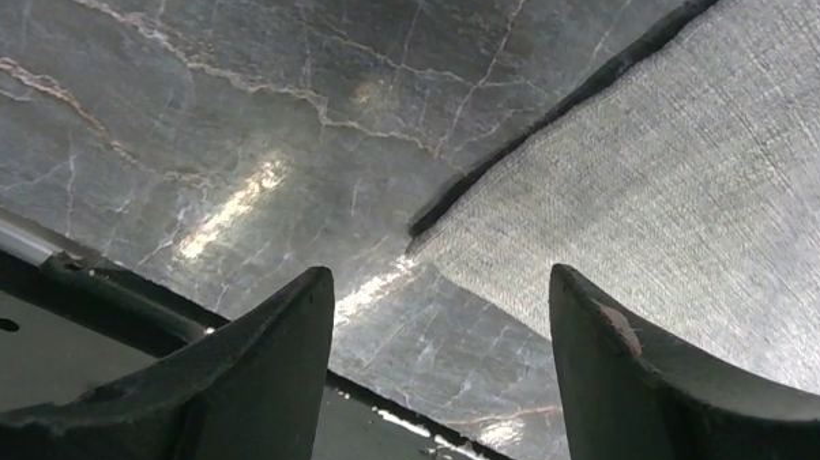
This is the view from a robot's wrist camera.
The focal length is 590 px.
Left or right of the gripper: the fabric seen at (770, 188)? Right
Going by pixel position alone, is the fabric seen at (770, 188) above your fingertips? Yes
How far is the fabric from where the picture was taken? Approx. 146 mm
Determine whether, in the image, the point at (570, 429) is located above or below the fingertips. Below
